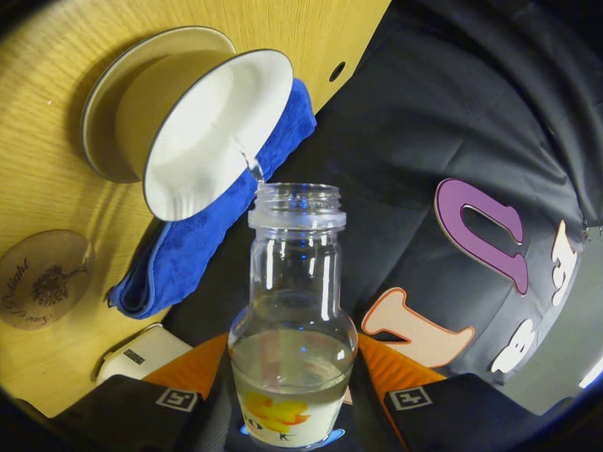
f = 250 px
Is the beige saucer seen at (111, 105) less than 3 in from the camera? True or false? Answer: false
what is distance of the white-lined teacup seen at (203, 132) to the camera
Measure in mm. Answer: ~141 mm
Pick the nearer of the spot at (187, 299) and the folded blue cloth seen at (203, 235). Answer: the folded blue cloth seen at (203, 235)
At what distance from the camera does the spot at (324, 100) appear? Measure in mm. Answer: ~505 mm
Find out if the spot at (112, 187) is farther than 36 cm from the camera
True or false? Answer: false
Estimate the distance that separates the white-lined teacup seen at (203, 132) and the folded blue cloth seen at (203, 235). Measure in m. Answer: ~0.259 m
